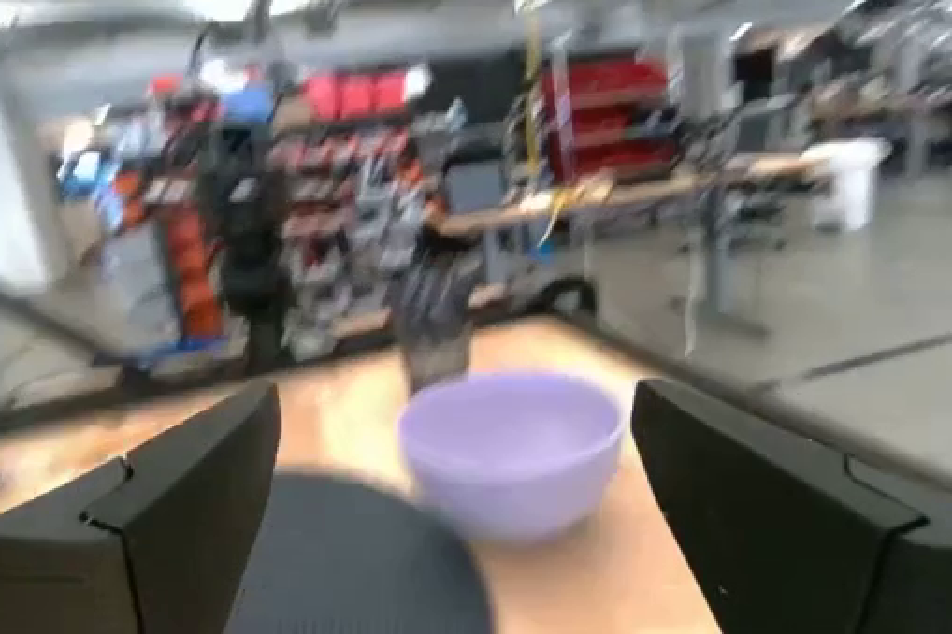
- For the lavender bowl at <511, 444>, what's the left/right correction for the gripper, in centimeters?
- 7.6 centimeters right
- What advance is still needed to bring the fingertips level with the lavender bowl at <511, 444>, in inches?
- 11.5 inches
